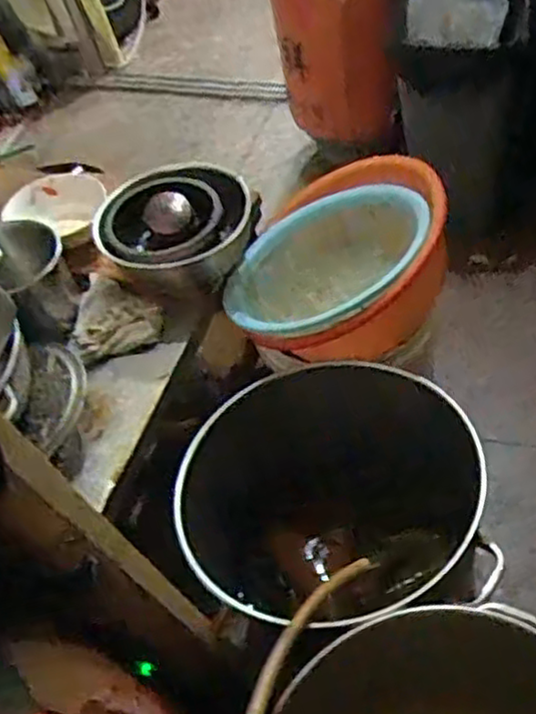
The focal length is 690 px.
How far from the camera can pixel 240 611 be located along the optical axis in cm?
82.9

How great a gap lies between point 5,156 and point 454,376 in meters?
1.53

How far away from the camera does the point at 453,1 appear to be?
162.1 cm

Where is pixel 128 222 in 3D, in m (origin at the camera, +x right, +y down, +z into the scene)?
(-0.192, -0.187, 1.181)

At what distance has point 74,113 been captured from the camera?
8.389ft

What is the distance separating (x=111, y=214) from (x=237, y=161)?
1.19 meters

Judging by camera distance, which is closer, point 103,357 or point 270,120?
point 103,357

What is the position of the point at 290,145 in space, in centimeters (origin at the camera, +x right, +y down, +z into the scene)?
(9.9, -60.7, 226.0)

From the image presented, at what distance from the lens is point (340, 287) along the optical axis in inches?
50.38

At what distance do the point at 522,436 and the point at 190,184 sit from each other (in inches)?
31.25

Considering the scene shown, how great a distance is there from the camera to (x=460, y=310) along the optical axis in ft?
5.94

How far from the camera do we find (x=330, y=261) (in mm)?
1262

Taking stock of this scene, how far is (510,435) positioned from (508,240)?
2.085 feet

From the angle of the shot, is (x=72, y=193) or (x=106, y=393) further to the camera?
(x=72, y=193)

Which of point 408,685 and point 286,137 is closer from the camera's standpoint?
point 408,685

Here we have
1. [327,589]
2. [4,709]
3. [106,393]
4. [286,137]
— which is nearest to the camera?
[4,709]

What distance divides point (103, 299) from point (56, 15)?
1.82m

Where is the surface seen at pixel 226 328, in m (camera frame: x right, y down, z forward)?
(-0.061, -0.037, 1.317)

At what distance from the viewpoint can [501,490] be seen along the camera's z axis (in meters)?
1.31

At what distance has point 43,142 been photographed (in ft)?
8.17

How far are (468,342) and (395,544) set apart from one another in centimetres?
76.0

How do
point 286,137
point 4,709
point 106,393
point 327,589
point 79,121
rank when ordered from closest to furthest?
point 4,709, point 327,589, point 106,393, point 286,137, point 79,121

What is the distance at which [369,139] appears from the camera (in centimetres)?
218.8
